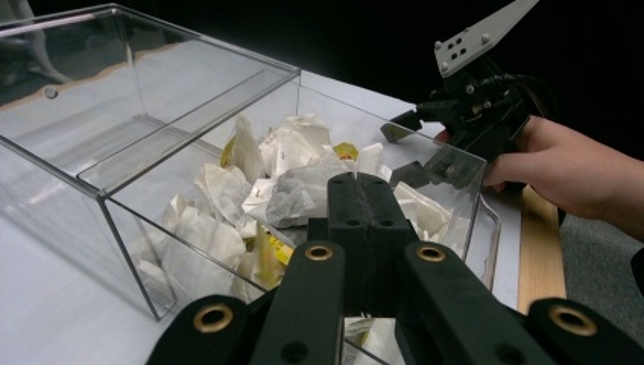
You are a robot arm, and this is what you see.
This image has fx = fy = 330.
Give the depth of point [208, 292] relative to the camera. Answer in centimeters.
16.8cm
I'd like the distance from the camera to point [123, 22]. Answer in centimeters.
28.6cm
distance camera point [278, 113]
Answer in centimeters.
23.0cm
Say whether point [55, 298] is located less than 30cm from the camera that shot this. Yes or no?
yes
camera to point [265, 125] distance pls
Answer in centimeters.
22.2cm
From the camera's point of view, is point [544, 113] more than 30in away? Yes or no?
no
